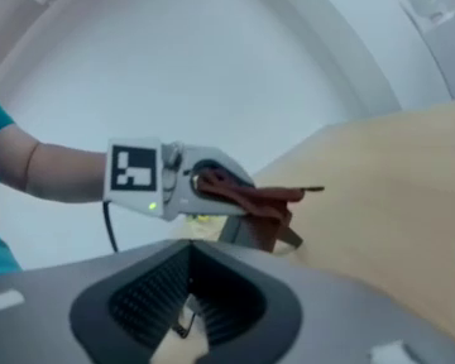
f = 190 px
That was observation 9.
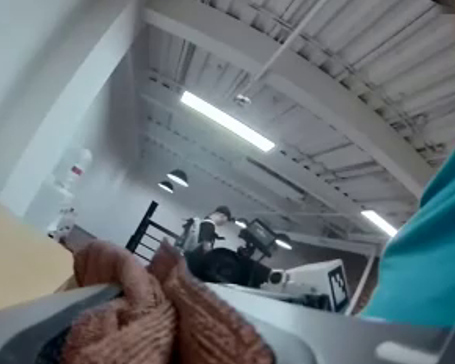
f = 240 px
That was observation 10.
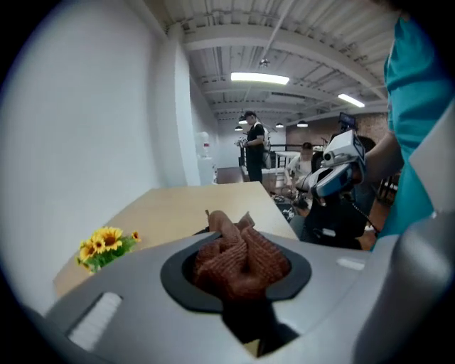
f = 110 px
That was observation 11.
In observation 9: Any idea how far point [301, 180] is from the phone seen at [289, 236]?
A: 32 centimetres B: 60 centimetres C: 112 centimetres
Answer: A
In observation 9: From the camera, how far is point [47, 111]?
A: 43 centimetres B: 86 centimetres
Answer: B
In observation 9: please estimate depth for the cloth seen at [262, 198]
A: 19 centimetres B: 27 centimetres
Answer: B
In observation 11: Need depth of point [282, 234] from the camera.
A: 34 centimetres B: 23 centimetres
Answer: A
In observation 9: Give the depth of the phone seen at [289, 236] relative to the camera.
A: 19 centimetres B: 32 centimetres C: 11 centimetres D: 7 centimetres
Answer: B
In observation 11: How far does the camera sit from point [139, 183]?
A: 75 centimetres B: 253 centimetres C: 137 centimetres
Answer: A
